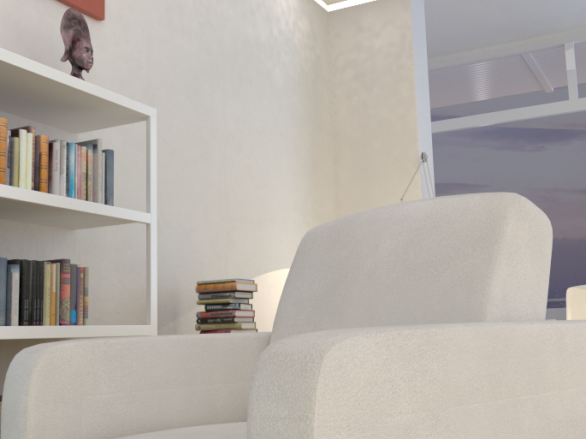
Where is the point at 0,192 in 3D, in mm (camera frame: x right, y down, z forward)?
(-960, -87, 2523)

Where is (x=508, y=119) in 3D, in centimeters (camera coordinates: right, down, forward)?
(229, -106, 800)

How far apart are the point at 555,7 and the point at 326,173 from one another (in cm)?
308

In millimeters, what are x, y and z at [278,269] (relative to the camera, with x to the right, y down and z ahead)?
(-96, 331, 5066)

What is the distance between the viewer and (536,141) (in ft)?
43.0

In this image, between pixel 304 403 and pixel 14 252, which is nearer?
pixel 304 403

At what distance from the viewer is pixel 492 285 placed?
140cm

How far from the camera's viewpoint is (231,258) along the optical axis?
4.57 meters

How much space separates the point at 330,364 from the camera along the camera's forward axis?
89 centimetres

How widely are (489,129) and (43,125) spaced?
10678 millimetres

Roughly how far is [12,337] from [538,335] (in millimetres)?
1860

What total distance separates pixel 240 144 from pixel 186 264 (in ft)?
3.26

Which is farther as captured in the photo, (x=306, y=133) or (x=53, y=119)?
(x=306, y=133)

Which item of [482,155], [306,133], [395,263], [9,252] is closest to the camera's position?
[395,263]

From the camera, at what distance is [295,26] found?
5.66 metres

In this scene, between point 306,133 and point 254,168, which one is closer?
point 254,168

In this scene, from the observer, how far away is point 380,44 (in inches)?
235

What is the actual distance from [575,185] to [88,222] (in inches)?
452

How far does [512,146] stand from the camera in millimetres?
13004

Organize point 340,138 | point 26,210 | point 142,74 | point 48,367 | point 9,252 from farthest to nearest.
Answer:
point 340,138 > point 142,74 > point 9,252 > point 26,210 > point 48,367

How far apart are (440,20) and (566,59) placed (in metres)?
1.47

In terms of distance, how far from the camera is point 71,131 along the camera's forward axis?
11.4ft

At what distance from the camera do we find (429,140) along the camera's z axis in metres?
5.98
